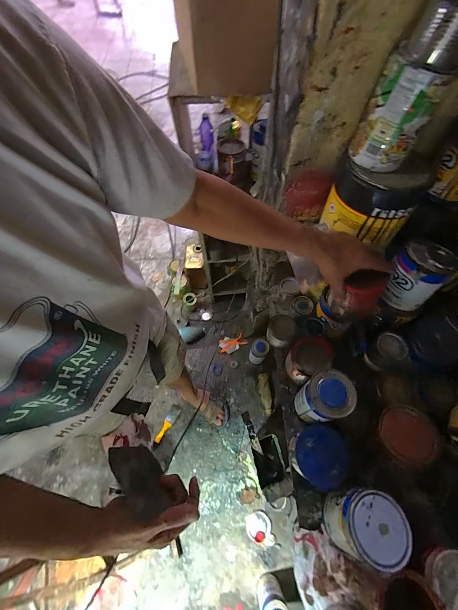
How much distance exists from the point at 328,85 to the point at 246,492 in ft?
4.475

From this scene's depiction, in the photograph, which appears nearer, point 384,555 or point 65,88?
point 65,88

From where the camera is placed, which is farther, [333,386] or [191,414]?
[191,414]

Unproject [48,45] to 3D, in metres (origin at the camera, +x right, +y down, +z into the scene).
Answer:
(-0.115, -0.167, 0.165)

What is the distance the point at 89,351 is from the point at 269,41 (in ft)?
2.268

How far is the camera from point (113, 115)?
0.217 metres

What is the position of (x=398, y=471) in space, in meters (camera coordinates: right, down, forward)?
(0.377, 0.366, 0.580)

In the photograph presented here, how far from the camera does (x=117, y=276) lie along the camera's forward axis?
12.43 inches

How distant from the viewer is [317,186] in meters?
0.577

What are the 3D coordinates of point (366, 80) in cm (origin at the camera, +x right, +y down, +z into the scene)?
(22.6, -36.8, 39.2)

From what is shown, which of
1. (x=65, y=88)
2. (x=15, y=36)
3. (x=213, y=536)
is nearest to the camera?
(x=15, y=36)

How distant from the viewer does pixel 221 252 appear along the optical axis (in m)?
1.193

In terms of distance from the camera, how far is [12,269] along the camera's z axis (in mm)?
193

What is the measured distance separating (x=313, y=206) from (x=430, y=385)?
47.7cm

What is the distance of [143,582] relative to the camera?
1044 millimetres

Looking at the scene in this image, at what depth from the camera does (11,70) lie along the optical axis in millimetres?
151

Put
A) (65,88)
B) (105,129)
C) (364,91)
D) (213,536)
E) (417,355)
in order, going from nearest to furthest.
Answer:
1. (65,88)
2. (105,129)
3. (364,91)
4. (417,355)
5. (213,536)

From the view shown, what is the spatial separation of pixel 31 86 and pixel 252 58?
2.144 ft

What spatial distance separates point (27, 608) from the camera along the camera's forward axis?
3.496 ft

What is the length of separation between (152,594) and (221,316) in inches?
44.22

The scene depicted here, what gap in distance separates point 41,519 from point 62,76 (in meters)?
0.483

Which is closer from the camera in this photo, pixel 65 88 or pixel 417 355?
pixel 65 88

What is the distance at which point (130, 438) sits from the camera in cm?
43.9
